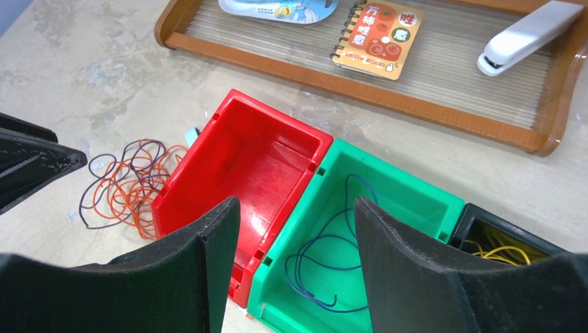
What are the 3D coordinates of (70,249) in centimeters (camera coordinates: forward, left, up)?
(37.1, 28.5, -9.7)

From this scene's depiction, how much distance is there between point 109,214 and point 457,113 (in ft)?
1.406

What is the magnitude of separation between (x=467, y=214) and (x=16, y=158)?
1.083 feet

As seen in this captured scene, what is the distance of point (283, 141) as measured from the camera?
0.346 m

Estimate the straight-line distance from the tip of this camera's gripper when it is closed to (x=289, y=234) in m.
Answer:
0.113

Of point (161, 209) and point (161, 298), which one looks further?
point (161, 209)

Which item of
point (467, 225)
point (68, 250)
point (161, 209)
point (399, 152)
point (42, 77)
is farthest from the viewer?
point (42, 77)

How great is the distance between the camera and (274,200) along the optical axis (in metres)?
0.347

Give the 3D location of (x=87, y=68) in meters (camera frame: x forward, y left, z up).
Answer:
(0.454, 0.324, 0.157)

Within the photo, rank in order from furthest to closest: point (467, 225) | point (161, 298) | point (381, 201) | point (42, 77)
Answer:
point (42, 77) → point (381, 201) → point (467, 225) → point (161, 298)

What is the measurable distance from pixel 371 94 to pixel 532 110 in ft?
0.589

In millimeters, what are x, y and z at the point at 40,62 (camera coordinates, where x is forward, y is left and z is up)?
(472, 411, 172)

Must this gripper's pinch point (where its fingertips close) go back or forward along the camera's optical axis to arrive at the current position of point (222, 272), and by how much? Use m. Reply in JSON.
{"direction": "back", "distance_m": 0.035}

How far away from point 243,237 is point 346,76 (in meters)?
0.232

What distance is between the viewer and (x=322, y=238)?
1.064ft

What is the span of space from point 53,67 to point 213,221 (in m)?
0.536

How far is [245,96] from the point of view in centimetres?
30.2

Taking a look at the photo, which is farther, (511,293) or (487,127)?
(487,127)

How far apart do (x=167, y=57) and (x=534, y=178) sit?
48.8 cm

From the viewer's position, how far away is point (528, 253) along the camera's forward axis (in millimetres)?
237

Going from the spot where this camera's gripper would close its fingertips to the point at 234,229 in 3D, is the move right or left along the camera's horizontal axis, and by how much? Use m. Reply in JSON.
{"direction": "left", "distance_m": 0.028}

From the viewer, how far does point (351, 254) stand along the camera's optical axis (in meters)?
0.316

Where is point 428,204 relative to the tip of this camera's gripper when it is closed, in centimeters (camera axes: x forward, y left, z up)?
(11.2, -11.4, -1.3)

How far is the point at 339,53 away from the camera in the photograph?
1.178 ft

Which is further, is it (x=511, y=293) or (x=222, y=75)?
(x=222, y=75)

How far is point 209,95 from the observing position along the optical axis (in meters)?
0.405

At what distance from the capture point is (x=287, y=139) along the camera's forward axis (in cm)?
33.1
